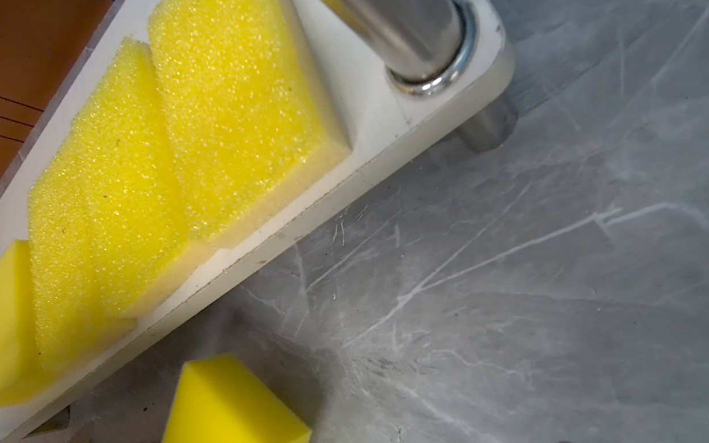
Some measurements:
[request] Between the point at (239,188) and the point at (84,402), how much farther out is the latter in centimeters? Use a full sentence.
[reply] Behind the point at (239,188), at a greater camera distance, sits the point at (84,402), by 21.9 centimetres.
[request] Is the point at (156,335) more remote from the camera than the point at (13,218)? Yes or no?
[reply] no
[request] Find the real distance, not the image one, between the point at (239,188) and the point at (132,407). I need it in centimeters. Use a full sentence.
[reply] A string stretched from the point at (239,188) to the point at (132,407) would measure 27.3 centimetres.
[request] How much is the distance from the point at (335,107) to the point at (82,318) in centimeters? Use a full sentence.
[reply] The Euclidean distance from the point at (335,107) to the point at (82,318) measures 16.4 centimetres.
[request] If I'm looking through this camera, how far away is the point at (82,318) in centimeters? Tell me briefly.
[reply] The camera depth at the point at (82,318) is 19.4 centimetres.
